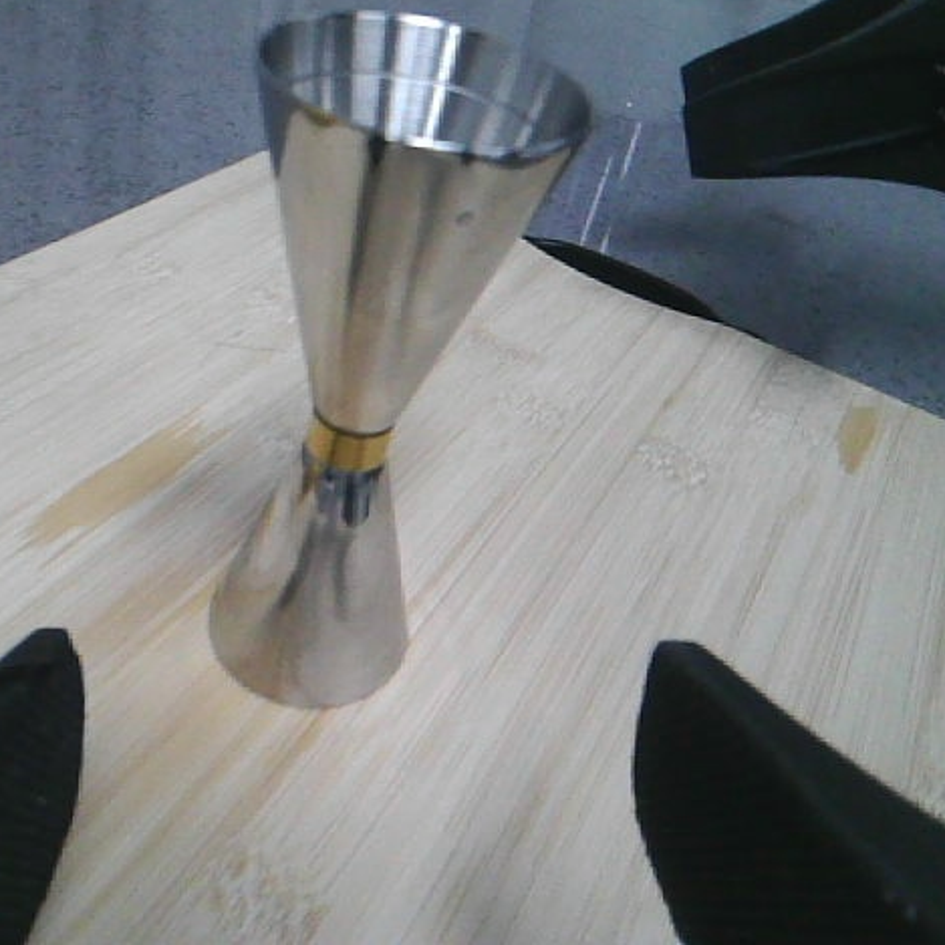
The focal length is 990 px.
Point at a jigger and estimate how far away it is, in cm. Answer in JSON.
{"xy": [369, 363], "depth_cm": 14.9}
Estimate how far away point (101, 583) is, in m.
0.205
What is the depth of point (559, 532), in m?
0.239
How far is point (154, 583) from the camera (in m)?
0.207
